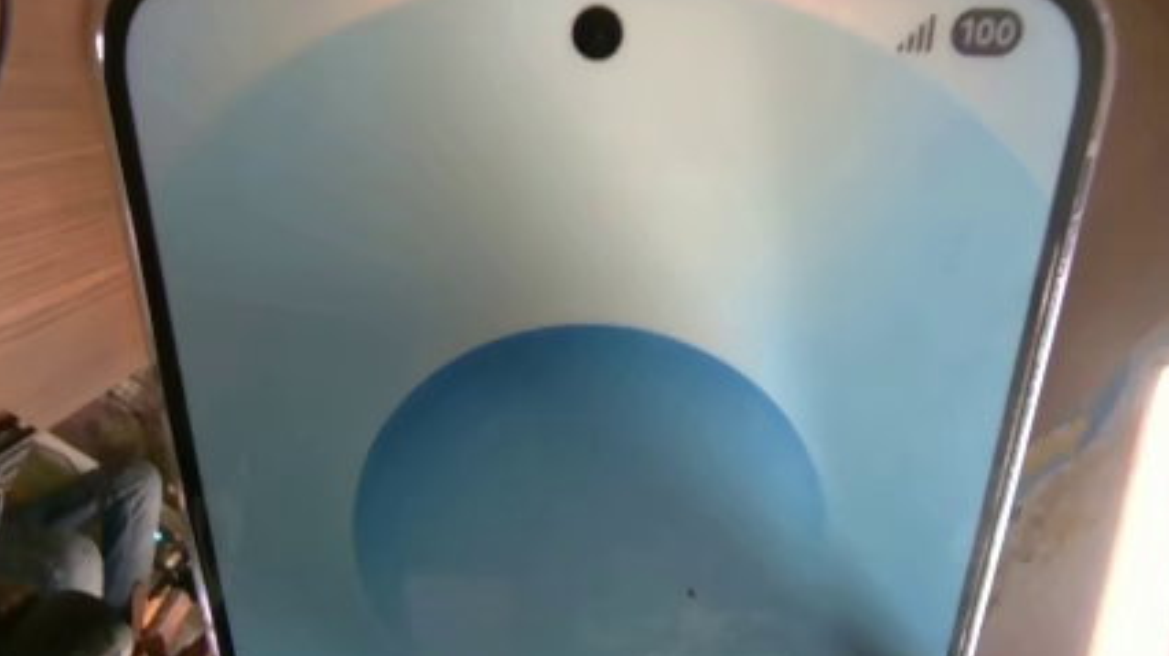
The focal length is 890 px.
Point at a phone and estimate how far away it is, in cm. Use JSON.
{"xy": [602, 220], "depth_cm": 6.6}
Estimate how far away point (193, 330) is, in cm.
7.1
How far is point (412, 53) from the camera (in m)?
0.06
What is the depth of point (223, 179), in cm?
6.6
